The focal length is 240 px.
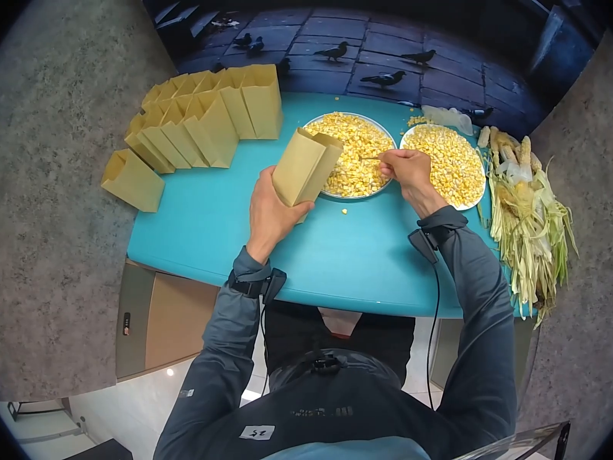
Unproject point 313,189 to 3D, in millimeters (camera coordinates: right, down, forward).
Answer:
(13, -77, 442)

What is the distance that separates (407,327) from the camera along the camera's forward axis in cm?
65.4

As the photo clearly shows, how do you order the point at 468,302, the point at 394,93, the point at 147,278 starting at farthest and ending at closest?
the point at 147,278 > the point at 394,93 > the point at 468,302

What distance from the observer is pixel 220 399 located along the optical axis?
0.905 feet

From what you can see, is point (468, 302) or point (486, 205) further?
point (486, 205)

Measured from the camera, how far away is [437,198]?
0.364m

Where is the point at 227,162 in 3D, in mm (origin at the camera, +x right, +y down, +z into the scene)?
(-200, -170, 551)

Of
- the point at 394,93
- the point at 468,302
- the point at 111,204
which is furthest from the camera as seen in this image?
the point at 394,93

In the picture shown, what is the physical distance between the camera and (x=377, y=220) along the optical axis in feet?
1.625

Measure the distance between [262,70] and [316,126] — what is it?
0.199 metres

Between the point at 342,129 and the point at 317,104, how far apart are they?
16.8 centimetres

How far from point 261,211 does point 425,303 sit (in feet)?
1.231

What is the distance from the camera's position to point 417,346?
1039 millimetres

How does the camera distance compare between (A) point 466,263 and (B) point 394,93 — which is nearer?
(A) point 466,263

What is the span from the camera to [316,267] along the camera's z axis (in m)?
0.476

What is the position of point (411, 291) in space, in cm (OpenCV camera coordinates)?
(21.7, 12.7, 44.0)

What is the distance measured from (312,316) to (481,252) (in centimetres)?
53.0

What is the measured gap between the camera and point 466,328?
1.009ft

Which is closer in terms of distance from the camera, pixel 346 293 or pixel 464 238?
pixel 464 238

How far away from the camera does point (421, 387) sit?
3.201 ft

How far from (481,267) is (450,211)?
112 millimetres

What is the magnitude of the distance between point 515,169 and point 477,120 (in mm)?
199

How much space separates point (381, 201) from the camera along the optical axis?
1.655 ft
